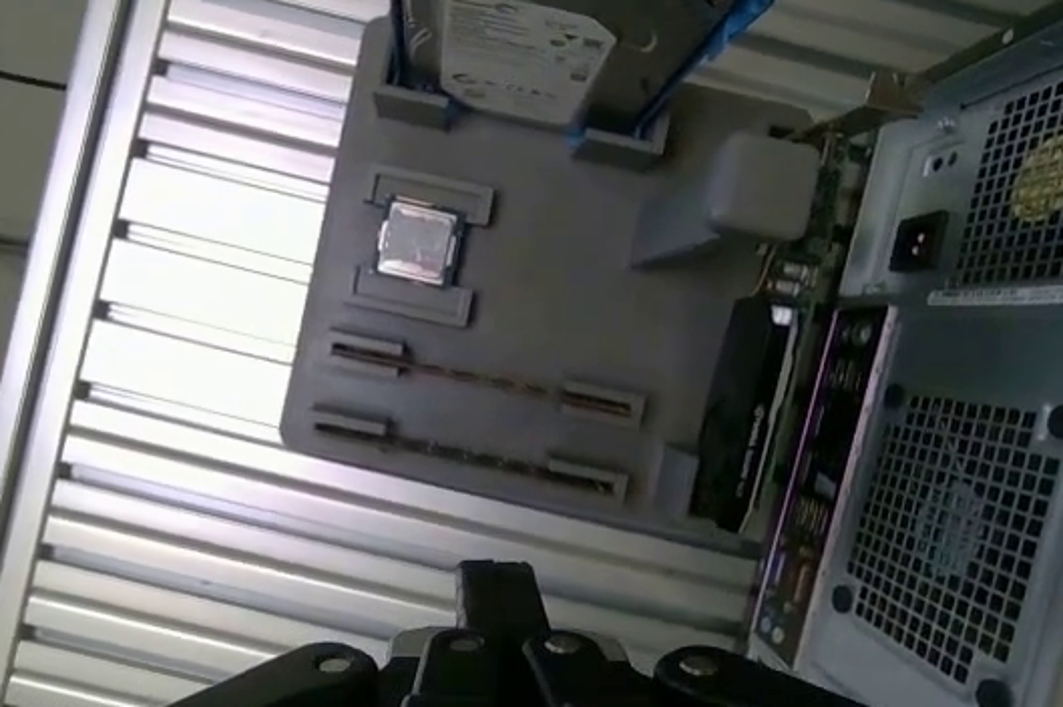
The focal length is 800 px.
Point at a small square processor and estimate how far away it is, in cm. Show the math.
Pixel: (418, 242)
Opposite edges: (378, 234), (457, 250)
Apparent size = √((457 - 378)² + (250 - 234)²) = 81 px
Actual size ≈ 3.6 cm
Distance = focal length · actual size / apparent size = 800 · 3.6 / 81 = 35.6 cm
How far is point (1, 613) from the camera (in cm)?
37.6
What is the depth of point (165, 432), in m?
0.38
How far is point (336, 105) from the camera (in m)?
0.37
